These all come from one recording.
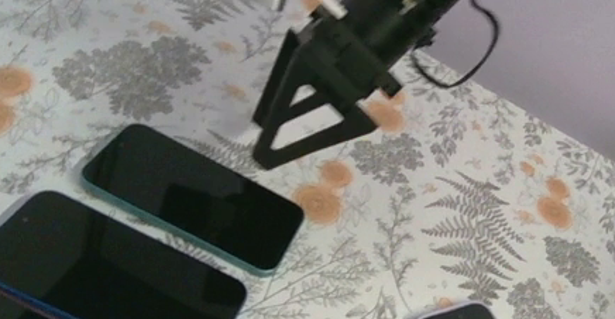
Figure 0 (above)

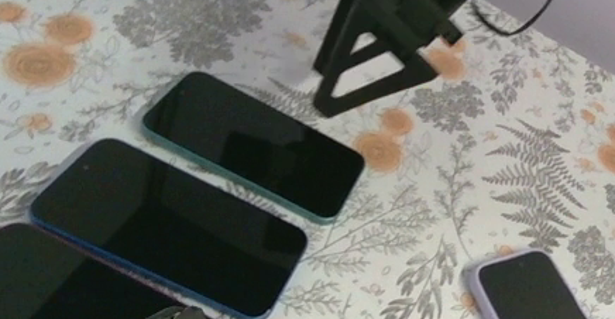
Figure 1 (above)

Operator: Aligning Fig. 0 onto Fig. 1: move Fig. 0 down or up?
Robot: Up
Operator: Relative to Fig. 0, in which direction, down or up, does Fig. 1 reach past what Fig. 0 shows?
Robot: Down
